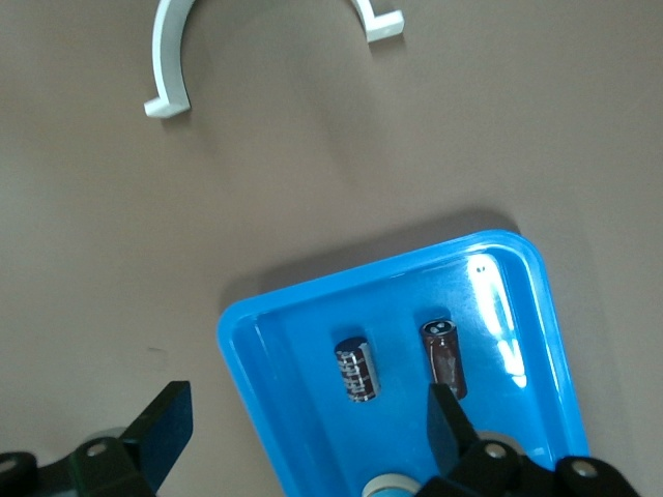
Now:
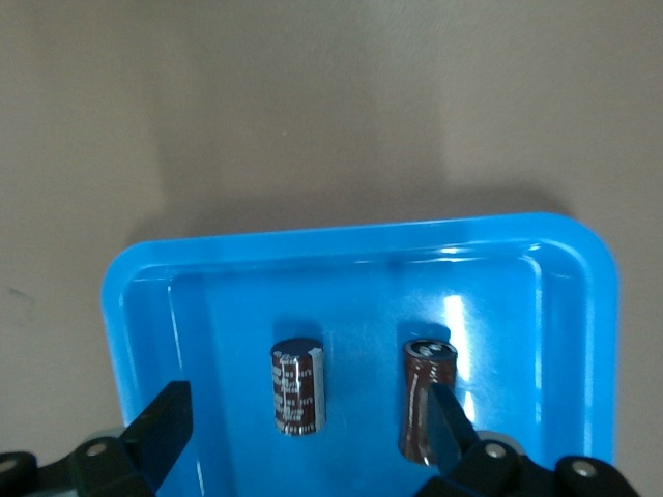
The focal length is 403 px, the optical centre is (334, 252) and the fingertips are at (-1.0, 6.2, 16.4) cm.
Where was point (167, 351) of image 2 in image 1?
[265, 367]
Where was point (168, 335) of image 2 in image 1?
[263, 356]
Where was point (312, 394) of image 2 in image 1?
[367, 373]
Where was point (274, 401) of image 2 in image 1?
[343, 383]
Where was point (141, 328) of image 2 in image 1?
[246, 356]
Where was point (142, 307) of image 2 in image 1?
[244, 341]
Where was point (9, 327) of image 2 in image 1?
[154, 373]
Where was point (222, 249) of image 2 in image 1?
[288, 296]
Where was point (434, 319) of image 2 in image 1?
[437, 305]
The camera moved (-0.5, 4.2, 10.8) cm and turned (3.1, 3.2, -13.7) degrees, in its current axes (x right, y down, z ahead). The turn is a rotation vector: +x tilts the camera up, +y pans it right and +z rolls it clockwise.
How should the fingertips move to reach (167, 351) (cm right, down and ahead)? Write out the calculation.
Same point in image 1: (265, 367)
Lens distortion: small
Corrected for the turn = (265, 367) rotated by (-3.1, -3.2, 13.7) degrees = (212, 369)
Shift in x = 212 - 167 = 45 px
Pixels from centre = 212 - 334 = -122 px
Depth = (focal length × move right - pixels from centre × move ahead) / shift = (403 × (-0.5) - (-122) × 10.8) / 45 = (-201.5 - (-1317.6)) / 45 = 1116.1 / 45 = 24.8 cm
Right of the camera = (x - centre x) × depth / focal length = (167 - 334) × 24.8 / 403 = -10.3 cm
Down from the camera = (y - centre y) × depth / focal length = (351 - 252) × 24.8 / 403 = 6.1 cm
Offset = (right, down, depth) - fingertips = (-10.3, 6.1, 24.8) - (-1.0, 6.2, 16.4) = (-9.3, -0.1, 8.4) cm
Between the fingers? no
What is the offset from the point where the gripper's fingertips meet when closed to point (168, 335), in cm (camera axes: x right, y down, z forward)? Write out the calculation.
Same point in image 1: (263, 356)
Lens distortion: small
Corrected for the turn = (263, 356) rotated by (-3.1, -3.2, 13.7) degrees = (213, 358)
Shift in x = 213 - 168 = 45 px
Pixels from centre = 213 - 334 = -121 px
Depth = (focal length × move right - pixels from centre × move ahead) / shift = (403 × (-0.5) - (-121) × 10.8) / 45 = (-201.5 - (-1306.8)) / 45 = 1105.3 / 45 = 24.6 cm
Right of the camera = (x - centre x) × depth / focal length = (168 - 334) × 24.6 / 403 = -10.1 cm
Down from the camera = (y - centre y) × depth / focal length = (335 - 252) × 24.6 / 403 = 5.1 cm
Offset = (right, down, depth) - fingertips = (-10.1, 5.1, 24.6) - (-1.0, 6.2, 16.4) = (-9.1, -1.1, 8.2) cm
Between the fingers? no
